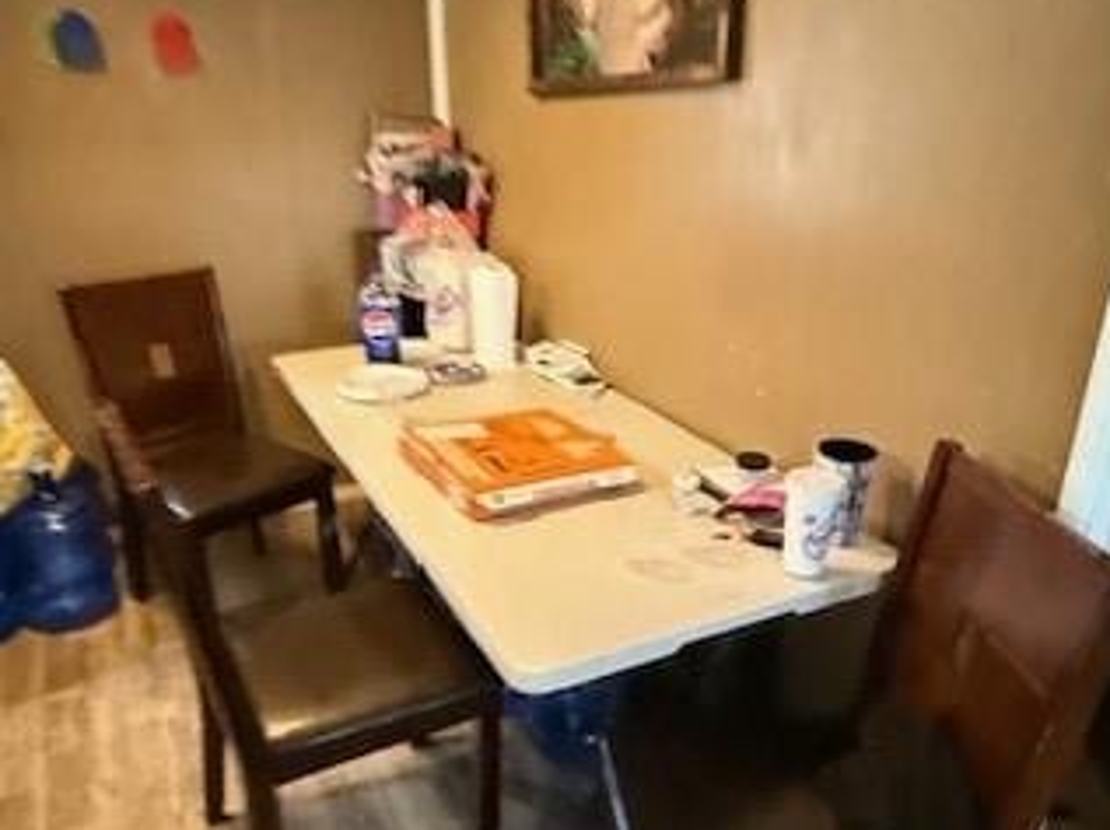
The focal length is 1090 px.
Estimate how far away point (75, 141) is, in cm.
236.8
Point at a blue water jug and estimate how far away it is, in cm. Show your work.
Position in the image: (61, 555)
Edge pixels: (64, 632), (71, 467)
Size in pixels = √((71 - 64)² + (632 - 467)²) = 165 px
True size ≈ 35.0 cm
Depth = focal length × true size / size in pixels = 1090 × 35.0 / 165 = 231.2 cm
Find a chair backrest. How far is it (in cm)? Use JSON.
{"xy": [1003, 639], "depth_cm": 118.8}
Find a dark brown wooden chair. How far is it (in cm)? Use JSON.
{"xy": [779, 814], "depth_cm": 126.8}
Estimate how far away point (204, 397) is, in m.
2.47
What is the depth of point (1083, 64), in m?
1.15
